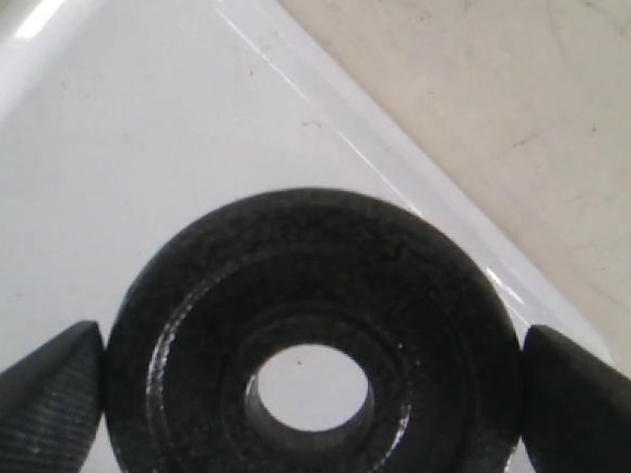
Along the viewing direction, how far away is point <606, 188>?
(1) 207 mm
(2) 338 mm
(1) 207 mm
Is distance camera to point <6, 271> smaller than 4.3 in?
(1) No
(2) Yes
(1) No
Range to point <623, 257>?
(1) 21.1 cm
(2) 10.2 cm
(1) 21.1 cm
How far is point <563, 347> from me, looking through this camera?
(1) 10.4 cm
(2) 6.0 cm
(1) 10.4 cm
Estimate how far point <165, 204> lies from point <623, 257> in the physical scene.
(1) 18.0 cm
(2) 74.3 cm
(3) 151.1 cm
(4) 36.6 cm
(1) 18.0 cm
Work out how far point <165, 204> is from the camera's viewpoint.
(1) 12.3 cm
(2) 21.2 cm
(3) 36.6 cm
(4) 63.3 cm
(2) 21.2 cm
